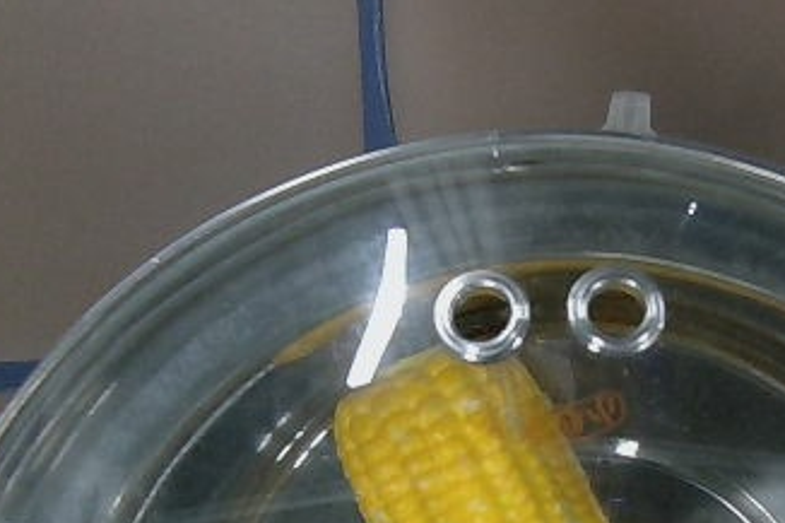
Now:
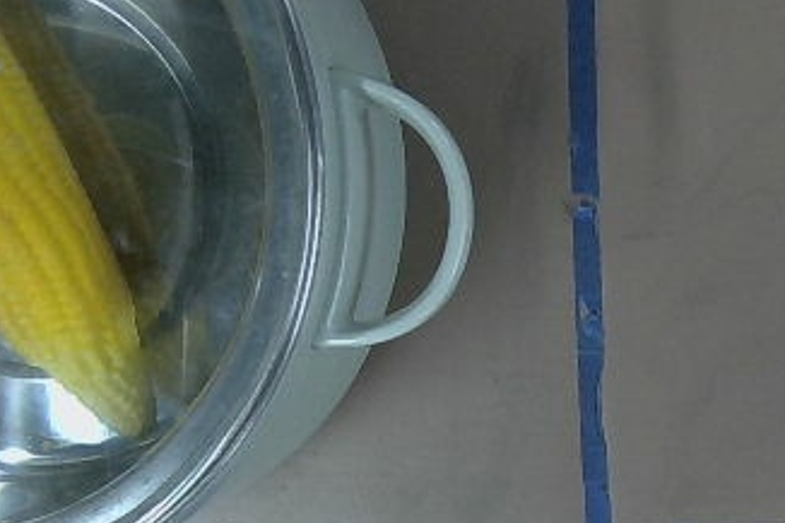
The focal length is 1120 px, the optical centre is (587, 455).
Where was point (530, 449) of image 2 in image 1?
out of view
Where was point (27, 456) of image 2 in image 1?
out of view
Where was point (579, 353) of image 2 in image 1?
out of view
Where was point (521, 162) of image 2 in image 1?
out of view
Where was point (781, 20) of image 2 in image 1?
out of view
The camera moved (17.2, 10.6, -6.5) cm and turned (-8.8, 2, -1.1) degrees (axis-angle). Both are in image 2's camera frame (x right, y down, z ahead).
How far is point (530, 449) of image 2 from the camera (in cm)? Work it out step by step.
Match in image 1: out of view, so can't triangulate
Estimated depth ≈ 42.9 cm
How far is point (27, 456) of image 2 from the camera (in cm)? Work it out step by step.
Match in image 1: out of view, so can't triangulate
Estimated depth ≈ 36.7 cm
